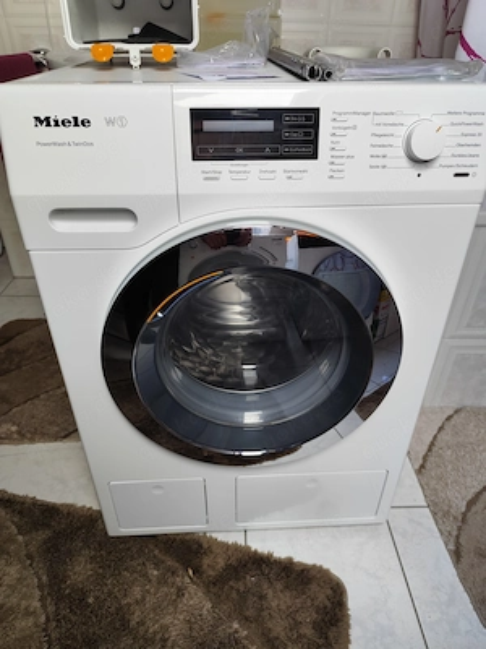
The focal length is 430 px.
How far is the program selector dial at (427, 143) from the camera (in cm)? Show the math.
Edge pixels: (424, 119), (424, 163)
Physical size: about 5.3 cm
Size in the image = 163 - 119 = 44 px
Depth = focal length * physical size / size in the image = 430 * 5.3 / 44 = 51.8 cm
